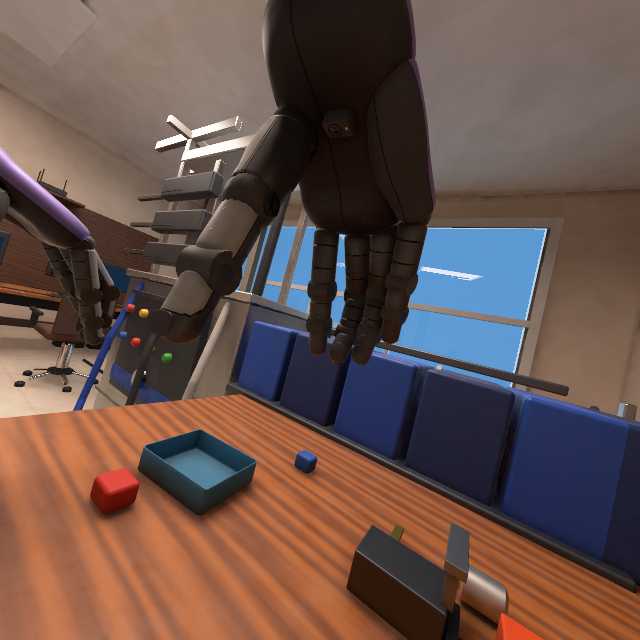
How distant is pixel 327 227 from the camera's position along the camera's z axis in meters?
0.284

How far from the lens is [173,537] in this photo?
1.344 feet

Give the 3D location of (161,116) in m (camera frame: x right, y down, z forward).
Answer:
(-2.217, -2.846, 3.671)

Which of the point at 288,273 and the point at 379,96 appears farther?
the point at 288,273

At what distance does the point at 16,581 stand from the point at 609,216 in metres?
4.665

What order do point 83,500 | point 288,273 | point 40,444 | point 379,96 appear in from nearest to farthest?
point 379,96, point 83,500, point 40,444, point 288,273

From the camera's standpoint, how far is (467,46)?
1977 mm

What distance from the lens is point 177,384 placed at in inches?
58.94

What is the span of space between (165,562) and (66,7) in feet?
14.194

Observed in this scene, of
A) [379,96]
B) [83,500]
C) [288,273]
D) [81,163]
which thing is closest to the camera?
[379,96]

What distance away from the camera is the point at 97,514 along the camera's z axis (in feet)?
1.362

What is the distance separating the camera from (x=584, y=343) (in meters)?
2.854

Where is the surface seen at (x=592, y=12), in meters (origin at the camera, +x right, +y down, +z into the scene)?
(1.702, -1.921, 1.640)

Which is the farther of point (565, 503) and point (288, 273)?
point (288, 273)

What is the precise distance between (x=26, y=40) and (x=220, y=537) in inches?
204.82

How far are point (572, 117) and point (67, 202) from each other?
22.069 ft

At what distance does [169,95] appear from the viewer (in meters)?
3.241

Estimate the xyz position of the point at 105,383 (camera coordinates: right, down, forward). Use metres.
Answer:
(-1.647, 0.488, 2.015)

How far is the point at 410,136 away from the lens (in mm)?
180

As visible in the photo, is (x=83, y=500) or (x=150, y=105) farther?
(x=150, y=105)

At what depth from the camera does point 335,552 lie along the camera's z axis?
0.460 metres

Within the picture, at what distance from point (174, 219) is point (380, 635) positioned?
7.063 ft

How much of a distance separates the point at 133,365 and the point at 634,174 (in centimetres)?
490.1
